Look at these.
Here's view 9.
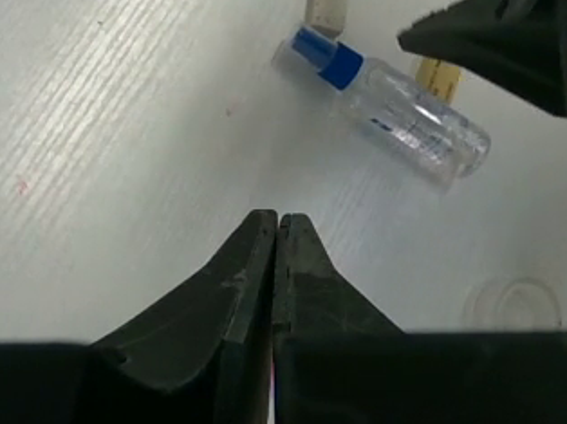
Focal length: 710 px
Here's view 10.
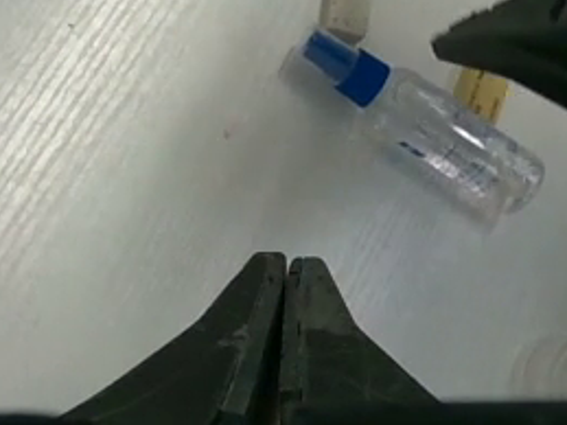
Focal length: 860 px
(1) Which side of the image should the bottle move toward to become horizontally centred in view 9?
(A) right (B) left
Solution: (B) left
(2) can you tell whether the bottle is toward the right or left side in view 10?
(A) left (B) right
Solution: (B) right
